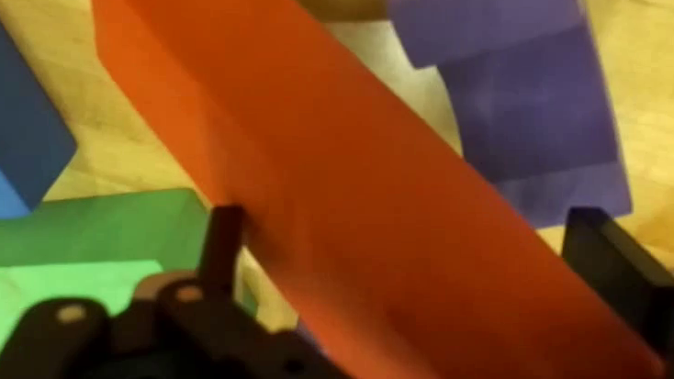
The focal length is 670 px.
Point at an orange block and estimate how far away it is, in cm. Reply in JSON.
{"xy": [441, 303], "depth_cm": 11.9}
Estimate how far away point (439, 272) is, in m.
0.12
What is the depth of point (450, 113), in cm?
20.9
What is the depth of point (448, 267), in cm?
12.3
